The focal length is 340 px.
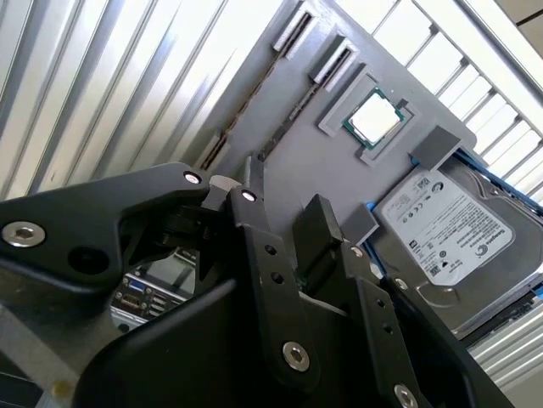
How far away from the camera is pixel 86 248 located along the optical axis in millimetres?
64

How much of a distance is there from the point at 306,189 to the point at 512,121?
19.2 centimetres

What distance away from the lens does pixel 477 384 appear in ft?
0.264

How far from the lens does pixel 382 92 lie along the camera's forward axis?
26.6cm

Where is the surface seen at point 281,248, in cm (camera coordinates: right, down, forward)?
(0.3, 1.2, 9.1)

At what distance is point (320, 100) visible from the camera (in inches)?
10.42

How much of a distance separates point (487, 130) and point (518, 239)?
0.142 meters

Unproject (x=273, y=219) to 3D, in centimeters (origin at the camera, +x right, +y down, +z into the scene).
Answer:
(0.3, 1.5, 32.0)

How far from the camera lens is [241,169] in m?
0.291

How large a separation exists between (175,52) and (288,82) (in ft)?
0.288

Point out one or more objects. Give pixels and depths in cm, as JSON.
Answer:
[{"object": "holder", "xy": [321, 170], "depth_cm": 29.8}]

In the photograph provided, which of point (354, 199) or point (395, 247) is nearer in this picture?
point (395, 247)

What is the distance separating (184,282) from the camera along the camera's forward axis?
35.9cm

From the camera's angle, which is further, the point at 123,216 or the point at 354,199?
the point at 354,199

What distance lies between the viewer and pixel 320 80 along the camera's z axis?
238 mm

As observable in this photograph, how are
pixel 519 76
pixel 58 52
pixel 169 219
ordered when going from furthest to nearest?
pixel 519 76 > pixel 58 52 > pixel 169 219

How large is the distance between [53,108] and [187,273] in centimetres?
19.2

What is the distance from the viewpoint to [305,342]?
2.58 inches
